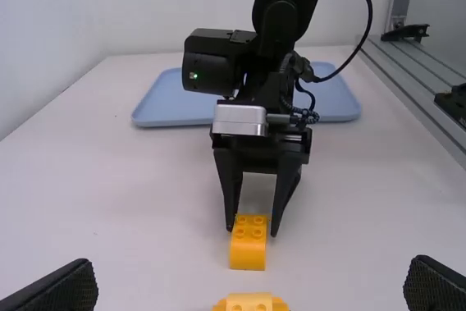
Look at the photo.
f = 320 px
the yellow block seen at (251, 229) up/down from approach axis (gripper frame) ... down 4.6 in
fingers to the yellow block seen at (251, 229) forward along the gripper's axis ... 6.7 in
